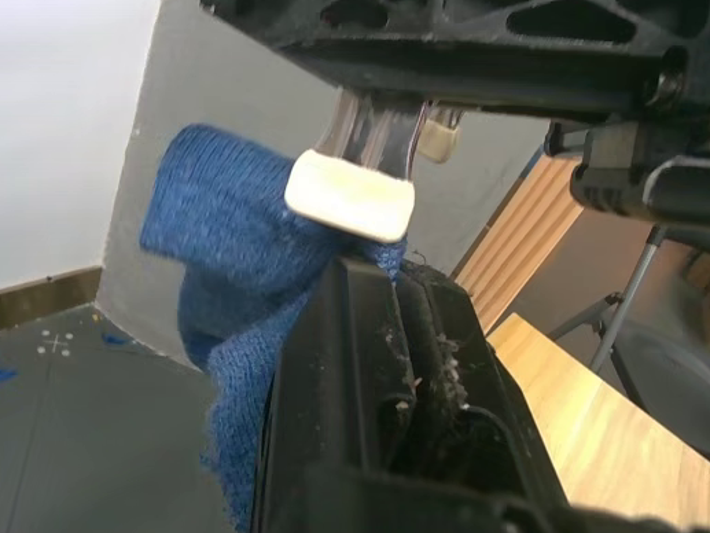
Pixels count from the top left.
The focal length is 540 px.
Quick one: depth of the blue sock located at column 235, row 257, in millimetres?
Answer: 109
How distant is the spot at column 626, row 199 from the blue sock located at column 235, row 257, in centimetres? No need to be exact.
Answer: 7
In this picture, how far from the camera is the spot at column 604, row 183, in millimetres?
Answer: 87
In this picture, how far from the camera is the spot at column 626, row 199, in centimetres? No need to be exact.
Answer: 8
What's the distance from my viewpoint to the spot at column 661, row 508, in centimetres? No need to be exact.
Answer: 42
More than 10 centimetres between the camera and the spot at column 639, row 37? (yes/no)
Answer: no
